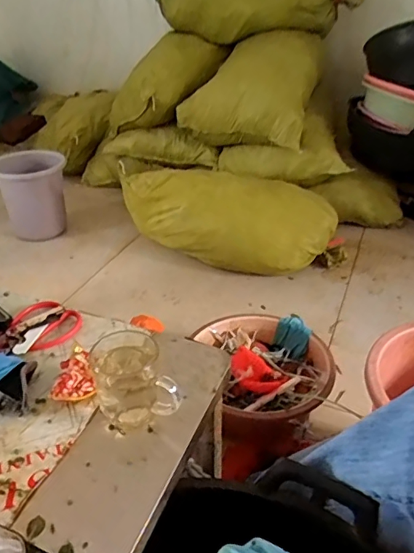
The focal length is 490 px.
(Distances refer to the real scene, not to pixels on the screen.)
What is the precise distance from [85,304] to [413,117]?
1.426 meters

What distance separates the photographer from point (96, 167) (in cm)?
221.7

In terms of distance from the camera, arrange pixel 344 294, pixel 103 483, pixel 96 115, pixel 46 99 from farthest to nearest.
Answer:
pixel 46 99 → pixel 96 115 → pixel 344 294 → pixel 103 483

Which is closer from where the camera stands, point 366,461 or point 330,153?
point 366,461

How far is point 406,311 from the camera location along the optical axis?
1.483 meters

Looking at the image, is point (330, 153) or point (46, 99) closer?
point (330, 153)

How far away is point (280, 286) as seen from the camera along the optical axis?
1550 mm

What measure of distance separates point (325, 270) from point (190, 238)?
0.465m

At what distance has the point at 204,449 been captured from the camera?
70.7 centimetres

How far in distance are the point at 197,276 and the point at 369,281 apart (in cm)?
56.9

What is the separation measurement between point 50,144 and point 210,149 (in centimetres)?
74.3

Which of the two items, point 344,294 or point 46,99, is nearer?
point 344,294

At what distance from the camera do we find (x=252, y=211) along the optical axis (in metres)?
1.452

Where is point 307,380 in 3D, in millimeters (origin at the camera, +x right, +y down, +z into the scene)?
(220, 226, 1067)

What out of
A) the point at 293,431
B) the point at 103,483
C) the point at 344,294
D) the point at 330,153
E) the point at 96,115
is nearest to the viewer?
the point at 103,483

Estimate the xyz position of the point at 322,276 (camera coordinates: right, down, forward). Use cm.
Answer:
(38.1, -0.1, 161.1)

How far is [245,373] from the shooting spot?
102.4 centimetres

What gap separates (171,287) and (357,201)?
0.847 meters

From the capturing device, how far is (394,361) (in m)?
0.950

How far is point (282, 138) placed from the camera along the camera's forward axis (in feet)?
5.749

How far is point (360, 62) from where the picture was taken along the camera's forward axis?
1721mm

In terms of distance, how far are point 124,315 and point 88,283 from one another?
18.8 cm

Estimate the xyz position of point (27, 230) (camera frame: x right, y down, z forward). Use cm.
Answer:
(-65.4, -17.0, 176.5)
